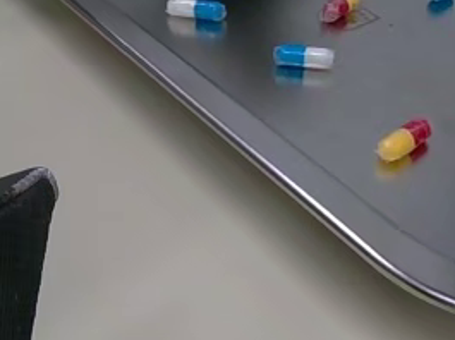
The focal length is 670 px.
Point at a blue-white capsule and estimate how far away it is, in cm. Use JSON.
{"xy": [287, 54], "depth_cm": 25.1}
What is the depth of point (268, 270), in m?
0.182
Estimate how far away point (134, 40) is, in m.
0.221
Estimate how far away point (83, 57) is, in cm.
26.5
